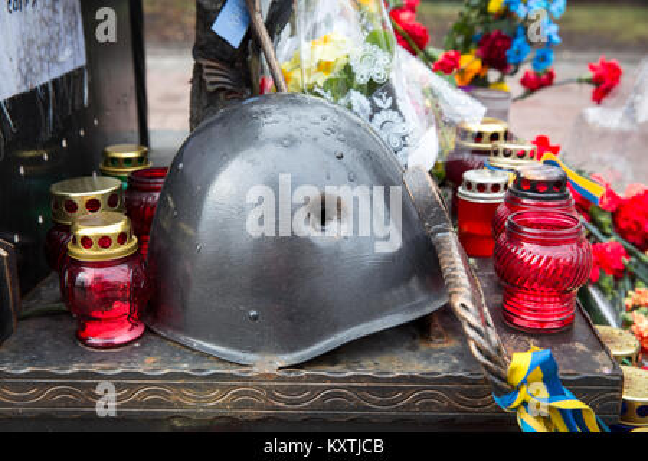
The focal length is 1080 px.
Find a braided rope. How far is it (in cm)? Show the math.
Location: (461, 280)
Edge pixels: (415, 167), (504, 392)
Span in the image = sqrt((504 - 415)^2 + (392 - 167)^2) = 242 px
True span: about 19.9 cm
Depth = focal length * true span / span in the image = 1080 * 19.9 / 242 = 88.8 cm
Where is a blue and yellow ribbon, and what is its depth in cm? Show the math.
Location: (545, 396)
Edge pixels: (510, 366), (608, 431)
Span in the image = sqrt((608 - 510)^2 + (431 - 366)^2) = 118 px
True span: about 9.4 cm
Depth = focal length * true span / span in the image = 1080 * 9.4 / 118 = 86.0 cm
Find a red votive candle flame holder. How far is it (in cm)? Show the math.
Location: (105, 281)
Edge pixels: (100, 213), (110, 346)
Span in the image = sqrt((110 - 100)^2 + (346 - 213)^2) = 133 px
True span: about 11.8 cm
Depth = focal length * true span / span in the image = 1080 * 11.8 / 133 = 95.8 cm
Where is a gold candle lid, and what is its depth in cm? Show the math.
Location: (85, 198)
Edge pixels: (52, 203), (121, 190)
Span in the image = sqrt((121 - 52)^2 + (203 - 190)^2) = 70 px
True span: about 7.0 cm
Depth = focal length * true span / span in the image = 1080 * 7.0 / 70 = 108.0 cm
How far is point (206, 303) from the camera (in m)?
0.96
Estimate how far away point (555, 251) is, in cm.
98.0
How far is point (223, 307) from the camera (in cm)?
95.0
